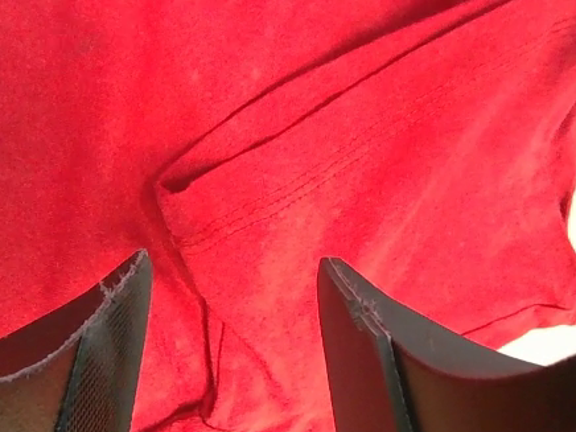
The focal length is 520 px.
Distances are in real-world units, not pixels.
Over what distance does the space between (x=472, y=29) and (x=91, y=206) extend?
155 millimetres

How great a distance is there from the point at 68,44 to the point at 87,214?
2.07 inches

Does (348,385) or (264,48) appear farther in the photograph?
(264,48)

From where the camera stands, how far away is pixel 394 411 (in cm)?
7.9

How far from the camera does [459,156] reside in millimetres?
232

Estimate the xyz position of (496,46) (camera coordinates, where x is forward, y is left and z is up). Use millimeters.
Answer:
(209, -82, 67)

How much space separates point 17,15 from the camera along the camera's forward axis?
13.8 cm

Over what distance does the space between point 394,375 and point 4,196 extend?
125 millimetres

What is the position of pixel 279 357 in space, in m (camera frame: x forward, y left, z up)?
(0.207, 0.004, -0.056)

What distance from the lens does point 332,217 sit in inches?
8.19

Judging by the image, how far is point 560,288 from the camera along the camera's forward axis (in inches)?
11.15

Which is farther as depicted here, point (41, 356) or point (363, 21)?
point (363, 21)

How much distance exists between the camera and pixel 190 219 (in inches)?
6.93

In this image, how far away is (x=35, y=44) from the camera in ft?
0.467

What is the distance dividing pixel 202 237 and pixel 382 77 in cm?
9.1

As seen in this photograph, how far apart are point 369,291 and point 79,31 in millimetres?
112

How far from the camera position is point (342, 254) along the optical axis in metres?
0.214

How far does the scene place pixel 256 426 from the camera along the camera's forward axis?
0.209m

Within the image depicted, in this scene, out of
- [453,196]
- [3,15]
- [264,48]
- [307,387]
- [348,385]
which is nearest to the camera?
[348,385]

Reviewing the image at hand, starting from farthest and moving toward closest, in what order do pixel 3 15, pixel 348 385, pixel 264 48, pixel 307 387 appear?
pixel 307 387 > pixel 264 48 > pixel 3 15 > pixel 348 385

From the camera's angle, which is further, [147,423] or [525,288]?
[525,288]

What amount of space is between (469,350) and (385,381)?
0.014 m

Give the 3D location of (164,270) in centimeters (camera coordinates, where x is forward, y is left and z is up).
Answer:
(18.0, 4.4, -1.9)
